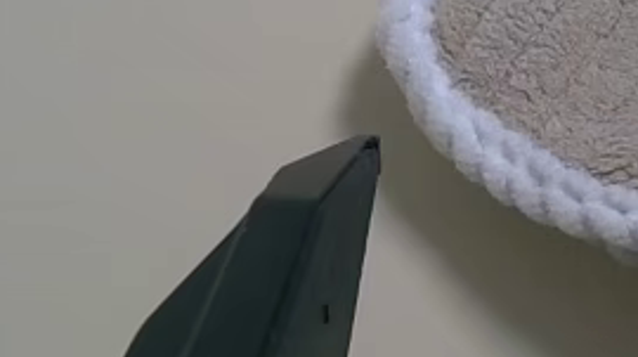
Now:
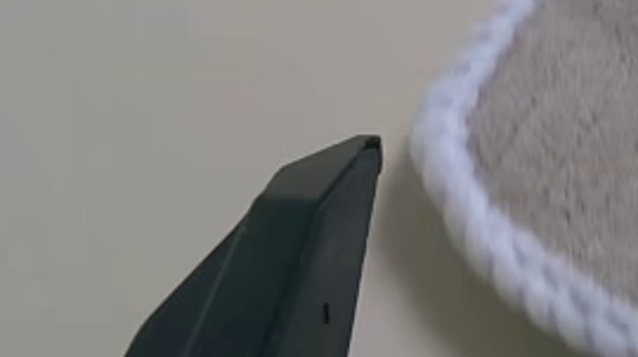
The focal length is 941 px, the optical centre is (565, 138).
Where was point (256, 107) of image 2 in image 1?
[229, 2]
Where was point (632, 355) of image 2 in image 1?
[585, 221]
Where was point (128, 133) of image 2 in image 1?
[104, 26]
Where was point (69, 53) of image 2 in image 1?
out of view
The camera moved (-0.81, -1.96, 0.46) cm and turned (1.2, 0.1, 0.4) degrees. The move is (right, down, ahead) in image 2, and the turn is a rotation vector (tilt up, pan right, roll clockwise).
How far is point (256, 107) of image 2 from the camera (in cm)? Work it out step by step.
In image 1: (229, 2)
Lens distortion: small
With the camera's turn undone = (229, 2) rotated by (-1.2, -0.1, -0.4) degrees = (227, 24)
Parallax in y = 24 − 107 = -83 px
Pixels from centre = 24 − 138 = -114 px
Depth = (focal length × move down − pixels from centre × move ahead) / parallax = (941 × (-1.96) − (-114) × 0.46) / (-83) = (-1844.36 − (-52.44)) / (-83) = -1791.92 / (-83) = 21.6 cm
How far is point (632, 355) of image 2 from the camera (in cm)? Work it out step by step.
In image 1: (585, 221)
Lens distortion: small
With the camera's turn undone = (585, 221) rotated by (-1.2, -0.1, -0.4) degrees = (584, 241)
Parallax in y = 241 − 355 = -114 px
Pixels from centre = 241 − 138 = 103 px
Depth = (focal length × move down − pixels from centre × move ahead) / parallax = (941 × (-1.96) − 103 × 0.46) / (-114) = (-1844.36 − 47.38) / (-114) = -1891.74 / (-114) = 16.6 cm
